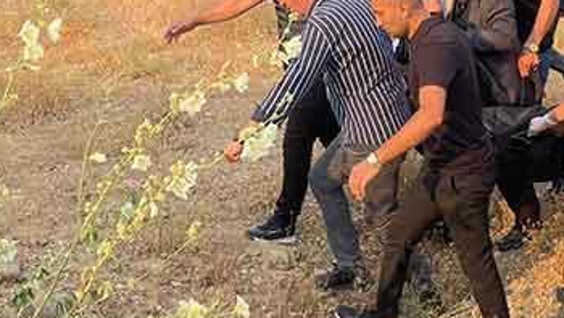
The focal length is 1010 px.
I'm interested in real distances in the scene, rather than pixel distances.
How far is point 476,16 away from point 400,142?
1548mm

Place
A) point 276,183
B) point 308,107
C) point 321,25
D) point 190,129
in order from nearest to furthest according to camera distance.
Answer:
point 321,25 → point 308,107 → point 276,183 → point 190,129

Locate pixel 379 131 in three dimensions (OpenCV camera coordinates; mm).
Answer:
(426, -119, 4386)

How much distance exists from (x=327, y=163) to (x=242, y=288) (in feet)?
2.56

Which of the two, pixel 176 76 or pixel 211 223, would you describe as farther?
pixel 176 76

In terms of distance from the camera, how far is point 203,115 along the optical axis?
7611 millimetres

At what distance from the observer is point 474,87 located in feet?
12.9

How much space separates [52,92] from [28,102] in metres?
0.22

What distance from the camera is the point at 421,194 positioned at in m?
4.09

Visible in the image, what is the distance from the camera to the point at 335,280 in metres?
4.93

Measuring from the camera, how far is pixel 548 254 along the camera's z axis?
203 inches

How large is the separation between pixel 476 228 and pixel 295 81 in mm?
946

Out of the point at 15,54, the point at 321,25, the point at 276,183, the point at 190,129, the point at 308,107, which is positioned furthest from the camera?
the point at 15,54

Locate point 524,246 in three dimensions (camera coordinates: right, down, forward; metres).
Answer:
(1.29, 0.47, 5.29)

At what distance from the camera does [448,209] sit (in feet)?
13.1

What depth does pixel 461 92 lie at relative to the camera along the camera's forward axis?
3904mm

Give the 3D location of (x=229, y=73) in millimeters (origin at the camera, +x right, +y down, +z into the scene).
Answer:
(-441, -727, 8617)

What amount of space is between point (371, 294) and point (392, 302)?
0.50 meters

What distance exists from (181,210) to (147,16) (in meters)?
4.77

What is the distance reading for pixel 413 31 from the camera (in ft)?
12.7

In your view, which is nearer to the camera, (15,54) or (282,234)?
(282,234)

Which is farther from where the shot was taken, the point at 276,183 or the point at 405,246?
the point at 276,183

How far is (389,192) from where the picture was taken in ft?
14.9
